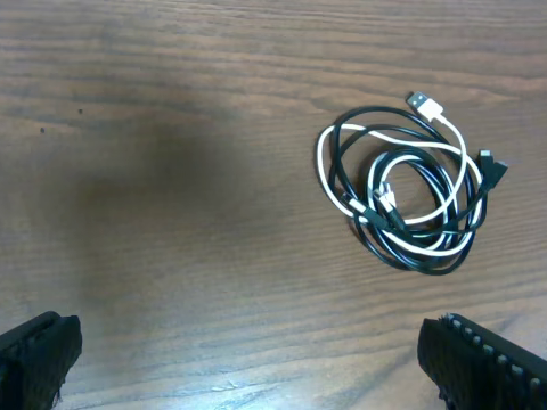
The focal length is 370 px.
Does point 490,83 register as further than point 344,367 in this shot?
Yes

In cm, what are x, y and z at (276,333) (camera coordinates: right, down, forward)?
(0.1, 8.2, 23.8)

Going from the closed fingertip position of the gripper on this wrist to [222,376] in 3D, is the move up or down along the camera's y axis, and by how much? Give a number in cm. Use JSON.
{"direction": "down", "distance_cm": 7.0}

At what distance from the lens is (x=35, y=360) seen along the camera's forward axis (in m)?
0.071

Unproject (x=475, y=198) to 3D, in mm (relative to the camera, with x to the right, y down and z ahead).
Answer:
(149, -5, 281)

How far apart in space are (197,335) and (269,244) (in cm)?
7.4

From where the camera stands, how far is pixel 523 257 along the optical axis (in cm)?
30.9

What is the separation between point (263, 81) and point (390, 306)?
19.0cm

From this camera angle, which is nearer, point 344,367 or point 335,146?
point 344,367

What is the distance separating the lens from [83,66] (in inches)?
9.66

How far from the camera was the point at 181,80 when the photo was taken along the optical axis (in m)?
0.263

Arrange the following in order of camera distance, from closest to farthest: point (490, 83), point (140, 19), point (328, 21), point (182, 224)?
point (182, 224)
point (140, 19)
point (328, 21)
point (490, 83)

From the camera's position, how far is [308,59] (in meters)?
0.299

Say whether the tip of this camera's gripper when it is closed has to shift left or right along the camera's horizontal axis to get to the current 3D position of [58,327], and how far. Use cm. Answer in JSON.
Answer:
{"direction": "left", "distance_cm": 4.2}

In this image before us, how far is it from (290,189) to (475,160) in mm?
169

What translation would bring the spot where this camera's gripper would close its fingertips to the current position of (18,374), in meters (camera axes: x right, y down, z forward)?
(-0.041, -0.002, -0.029)

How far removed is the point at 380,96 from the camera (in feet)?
1.015

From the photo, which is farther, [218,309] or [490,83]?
[490,83]

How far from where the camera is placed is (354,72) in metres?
0.308

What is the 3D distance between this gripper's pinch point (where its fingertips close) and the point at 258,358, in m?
0.150

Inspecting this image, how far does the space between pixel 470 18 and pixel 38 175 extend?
0.398 meters

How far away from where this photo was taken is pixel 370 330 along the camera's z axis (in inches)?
10.10

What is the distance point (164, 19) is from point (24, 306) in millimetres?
218

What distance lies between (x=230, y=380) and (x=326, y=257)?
10.1 cm

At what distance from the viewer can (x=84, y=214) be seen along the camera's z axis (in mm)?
223

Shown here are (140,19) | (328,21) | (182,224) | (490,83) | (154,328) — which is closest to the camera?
(154,328)

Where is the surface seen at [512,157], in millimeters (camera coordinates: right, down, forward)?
(208, -41, 333)
